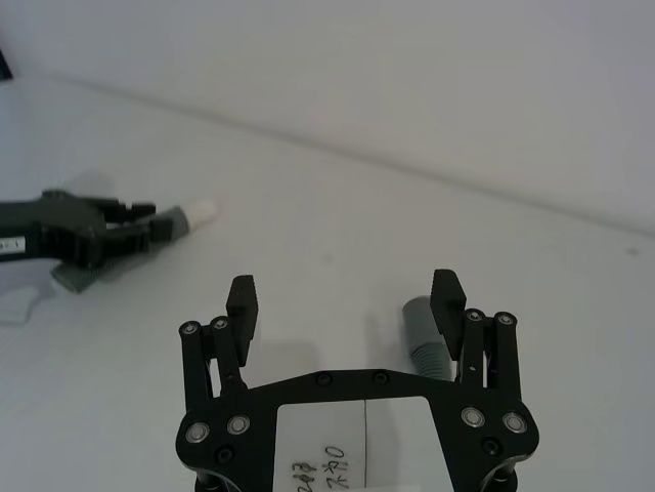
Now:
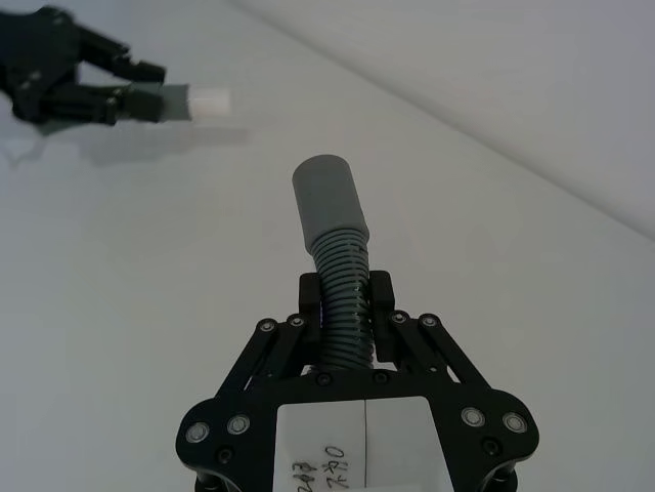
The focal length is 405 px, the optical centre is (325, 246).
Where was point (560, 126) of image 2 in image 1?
[513, 168]
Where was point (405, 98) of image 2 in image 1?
[379, 160]
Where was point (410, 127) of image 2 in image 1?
[390, 183]
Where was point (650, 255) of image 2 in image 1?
[606, 260]
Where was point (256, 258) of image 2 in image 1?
[288, 314]
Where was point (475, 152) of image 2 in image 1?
[449, 197]
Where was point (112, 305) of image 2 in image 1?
[160, 381]
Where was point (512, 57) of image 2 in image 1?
[467, 119]
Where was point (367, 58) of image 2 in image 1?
[342, 130]
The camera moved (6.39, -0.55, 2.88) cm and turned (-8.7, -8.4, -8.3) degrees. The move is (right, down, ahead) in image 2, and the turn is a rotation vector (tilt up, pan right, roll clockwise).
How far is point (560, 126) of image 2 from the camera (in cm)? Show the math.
Match in image 1: (513, 168)
Lens distortion: small
Without the rotation = (513, 168) rotated by (8.7, 8.4, 8.3) degrees = (616, 129)
Parallax in x = 616 - 560 = 56 px
Pixels from centre = 616 - 325 = 291 px
Depth = (focal length * move right - pixels from centre * move ahead) / parallax = (405 * 6.39 - 291 * 2.88) / 56 = (2587.95 - 838.08) / 56 = 1749.87 / 56 = 31.2 cm
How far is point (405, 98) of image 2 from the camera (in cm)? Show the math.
Match in image 1: (379, 160)
Lens distortion: small
Without the rotation = (379, 160) rotated by (8.7, 8.4, 8.3) degrees = (463, 103)
Parallax in x = 463 - 405 = 58 px
Pixels from centre = 463 - 325 = 138 px
Depth = (focal length * move right - pixels from centre * move ahead) / parallax = (405 * 6.39 - 138 * 2.88) / 58 = (2587.95 - 397.44) / 58 = 2190.51 / 58 = 37.8 cm
